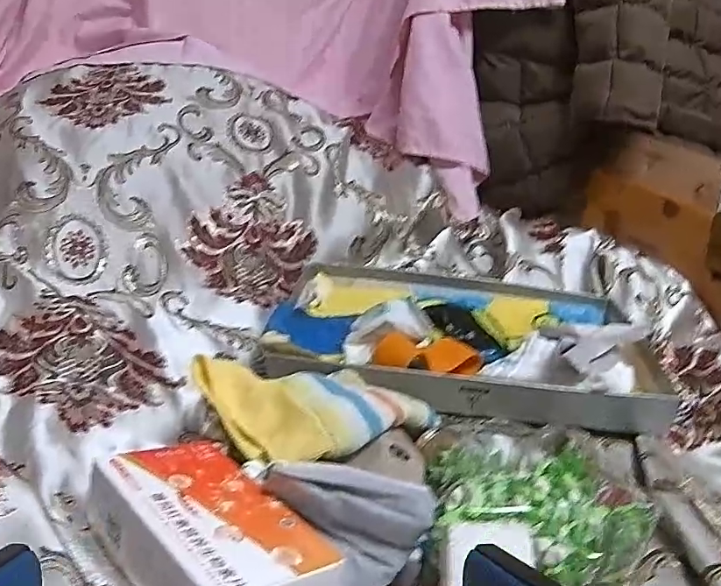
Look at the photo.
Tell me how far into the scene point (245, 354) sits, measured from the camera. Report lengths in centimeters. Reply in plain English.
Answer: From the viewpoint of this photo, point (245, 354) is 57.1 centimeters away.
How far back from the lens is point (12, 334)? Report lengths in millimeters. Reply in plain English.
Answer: Looking through the camera, point (12, 334) is about 482 millimeters away.
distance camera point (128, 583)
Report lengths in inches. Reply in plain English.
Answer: From the lens, point (128, 583) is about 11.3 inches away.
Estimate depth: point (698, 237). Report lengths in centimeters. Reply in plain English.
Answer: Point (698, 237) has a depth from the camera of 74.8 centimeters.
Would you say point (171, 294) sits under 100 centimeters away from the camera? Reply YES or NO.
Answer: YES
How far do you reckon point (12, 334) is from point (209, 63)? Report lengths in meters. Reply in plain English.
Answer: From point (12, 334) to point (209, 63) it is 0.556 meters.
